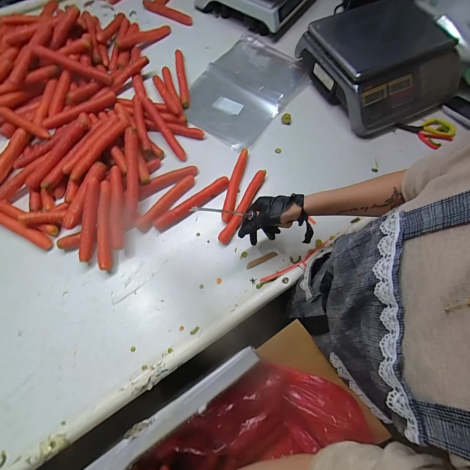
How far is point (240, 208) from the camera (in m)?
0.59
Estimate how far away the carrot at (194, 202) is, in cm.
59.4
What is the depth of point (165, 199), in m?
0.58
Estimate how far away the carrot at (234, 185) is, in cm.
61.3
